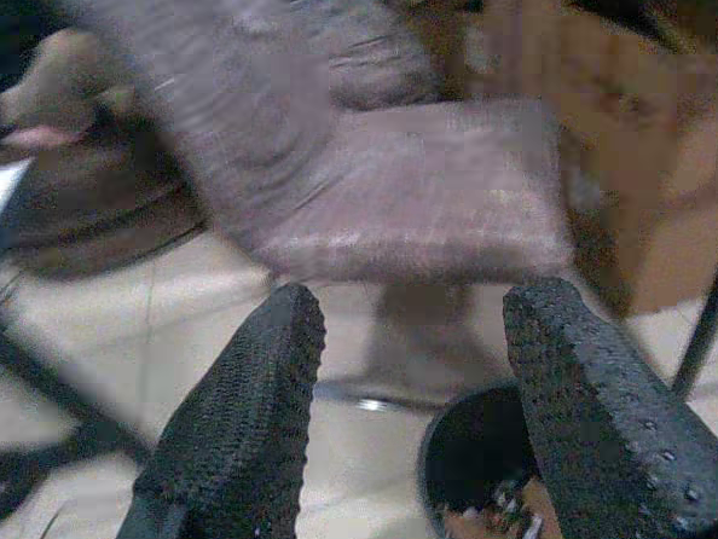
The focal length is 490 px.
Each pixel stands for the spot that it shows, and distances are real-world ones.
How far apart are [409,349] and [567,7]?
686 mm

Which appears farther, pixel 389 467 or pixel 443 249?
pixel 389 467

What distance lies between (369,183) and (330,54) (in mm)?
529

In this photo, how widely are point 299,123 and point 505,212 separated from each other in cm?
37.0

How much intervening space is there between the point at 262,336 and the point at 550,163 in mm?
695

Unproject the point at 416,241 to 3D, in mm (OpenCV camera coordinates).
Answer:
(72, -35, 611)

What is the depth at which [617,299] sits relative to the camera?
93.3 centimetres

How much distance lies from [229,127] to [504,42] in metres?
0.731

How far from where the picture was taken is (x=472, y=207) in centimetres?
63.3

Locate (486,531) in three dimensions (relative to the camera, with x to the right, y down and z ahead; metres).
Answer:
(0.179, 0.367, 0.686)

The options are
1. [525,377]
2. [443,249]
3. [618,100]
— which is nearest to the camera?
[525,377]

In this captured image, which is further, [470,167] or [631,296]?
[631,296]

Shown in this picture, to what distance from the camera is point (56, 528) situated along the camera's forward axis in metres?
0.889

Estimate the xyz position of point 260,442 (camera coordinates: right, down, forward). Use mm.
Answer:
(-12, 22, 62)

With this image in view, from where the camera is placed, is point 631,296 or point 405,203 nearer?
point 405,203

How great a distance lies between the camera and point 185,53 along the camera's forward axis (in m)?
0.594

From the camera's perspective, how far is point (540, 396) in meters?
0.083

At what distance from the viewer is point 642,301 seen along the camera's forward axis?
0.913m

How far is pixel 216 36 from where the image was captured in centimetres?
65.4

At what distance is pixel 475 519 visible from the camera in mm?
700

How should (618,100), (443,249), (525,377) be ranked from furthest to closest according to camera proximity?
(618,100) > (443,249) > (525,377)

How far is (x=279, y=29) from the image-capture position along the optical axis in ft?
2.549

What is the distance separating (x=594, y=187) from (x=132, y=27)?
2.547ft
